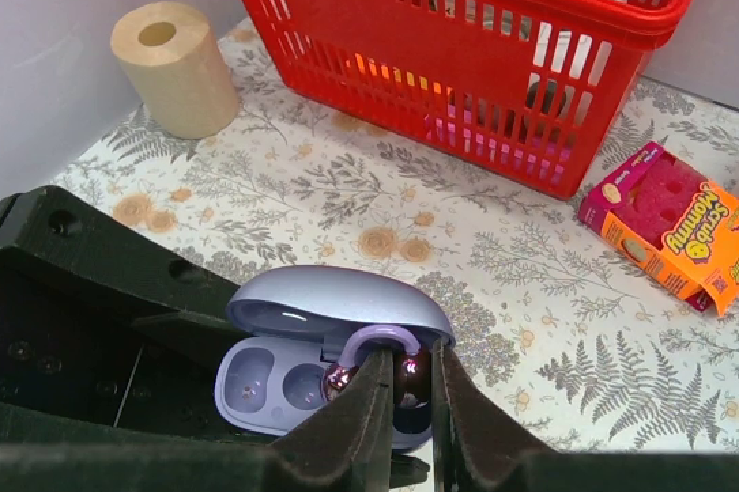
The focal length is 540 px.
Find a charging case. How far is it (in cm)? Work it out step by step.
Pixel: (301, 311)
Endpoints: (215, 384), (404, 284)
Apparent size = sqrt((404 - 215)^2 + (384 - 284)^2) = 214 px
Actual size: about 5.8 cm
Distance = focal length * actual size / apparent size = 540 * 5.8 / 214 = 14.6 cm
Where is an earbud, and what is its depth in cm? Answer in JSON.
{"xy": [410, 364], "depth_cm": 13.9}
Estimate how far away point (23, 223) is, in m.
0.133
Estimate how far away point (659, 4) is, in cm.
60.4
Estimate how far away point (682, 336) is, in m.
0.489
